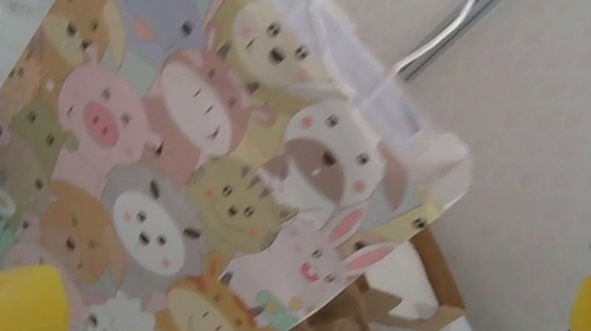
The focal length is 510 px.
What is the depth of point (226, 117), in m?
0.239
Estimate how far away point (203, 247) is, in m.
0.259
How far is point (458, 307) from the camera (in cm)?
67.4
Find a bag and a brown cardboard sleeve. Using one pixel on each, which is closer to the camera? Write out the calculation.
Bag: pixel (207, 153), depth: about 24.7 cm
Brown cardboard sleeve: pixel (378, 302), depth: about 56.0 cm
Compare the depths: 24.7 < 56.0
Answer: bag
